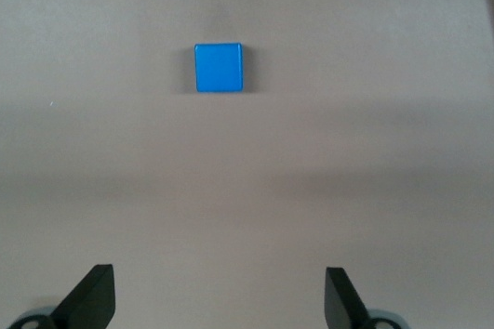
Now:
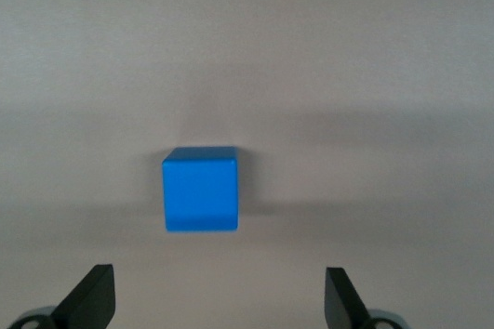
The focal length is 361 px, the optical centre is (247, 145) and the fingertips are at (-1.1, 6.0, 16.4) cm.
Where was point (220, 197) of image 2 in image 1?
[231, 68]
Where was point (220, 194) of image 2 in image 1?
[231, 66]
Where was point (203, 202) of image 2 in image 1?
[220, 71]
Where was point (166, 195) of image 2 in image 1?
[196, 67]
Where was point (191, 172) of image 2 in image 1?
[212, 51]
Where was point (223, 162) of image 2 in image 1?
[233, 46]
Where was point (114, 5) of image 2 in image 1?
out of view
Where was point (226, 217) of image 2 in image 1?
[234, 81]
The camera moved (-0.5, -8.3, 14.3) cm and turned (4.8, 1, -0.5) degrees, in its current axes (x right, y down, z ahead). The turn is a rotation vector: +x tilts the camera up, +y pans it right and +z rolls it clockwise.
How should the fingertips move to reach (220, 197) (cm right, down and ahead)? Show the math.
In image 1: (231, 68)
Lens distortion: small
With the camera's turn undone = (231, 68) rotated by (-4.8, -1, 0.5) degrees = (225, 99)
Shift in y = 99 - 197 = -98 px
Pixels from centre = 99 - 145 = -46 px
Depth = (focal length * move down - pixels from centre * move ahead) / shift = (361 * (-8.3) - (-46) * 14.3) / (-98) = (-2996.3 - (-657.8)) / (-98) = -2338.5 / (-98) = 23.9 cm
Right of the camera = (x - centre x) * depth / focal length = (220 - 247) * 23.9 / 361 = -1.8 cm
Down from the camera = (y - centre y) * depth / focal length = (197 - 145) * 23.9 / 361 = 3.4 cm
From the fingertips = (right, down, depth) - fingertips = (-1.8, 3.4, 23.9) - (-1.1, 6.0, 16.4) = (-0.7, -2.6, 7.5) cm
Between the fingers? no
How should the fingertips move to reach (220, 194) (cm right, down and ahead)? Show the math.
In image 1: (231, 66)
Lens distortion: small
With the camera's turn undone = (231, 66) rotated by (-4.8, -1, 0.5) degrees = (226, 97)
Shift in y = 97 - 194 = -97 px
Pixels from centre = 97 - 145 = -48 px
Depth = (focal length * move down - pixels from centre * move ahead) / shift = (361 * (-8.3) - (-48) * 14.3) / (-97) = (-2996.3 - (-686.4)) / (-97) = -2309.9 / (-97) = 23.8 cm
Right of the camera = (x - centre x) * depth / focal length = (220 - 247) * 23.8 / 361 = -1.8 cm
Down from the camera = (y - centre y) * depth / focal length = (194 - 145) * 23.8 / 361 = 3.2 cm
From the fingertips = (right, down, depth) - fingertips = (-1.8, 3.2, 23.8) - (-1.1, 6.0, 16.4) = (-0.7, -2.8, 7.4) cm
Between the fingers? no
